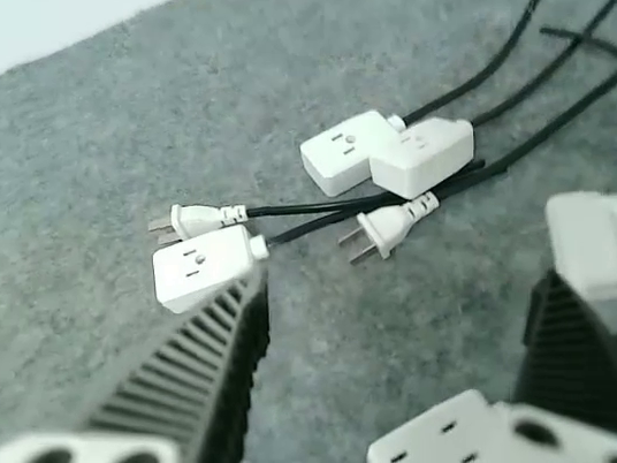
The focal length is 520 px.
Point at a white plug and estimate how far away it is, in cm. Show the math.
Pixel: (337, 154)
Opposite edges: (308, 174), (404, 125)
Span in pixels = √((404 - 308)² + (174 - 125)²) = 108 px
Physical span ≈ 5.7 cm
Depth = focal length · physical span / span in pixels = 520 · 5.7 / 108 = 27.4 cm
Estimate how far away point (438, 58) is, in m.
0.314
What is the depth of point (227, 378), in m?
0.088
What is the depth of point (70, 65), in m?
0.391
